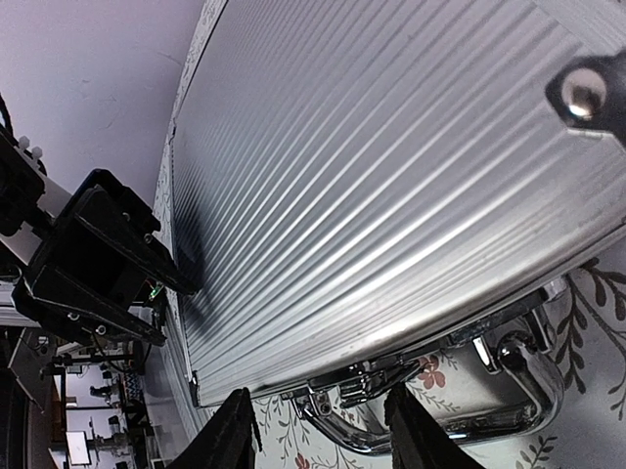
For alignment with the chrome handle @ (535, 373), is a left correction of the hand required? No
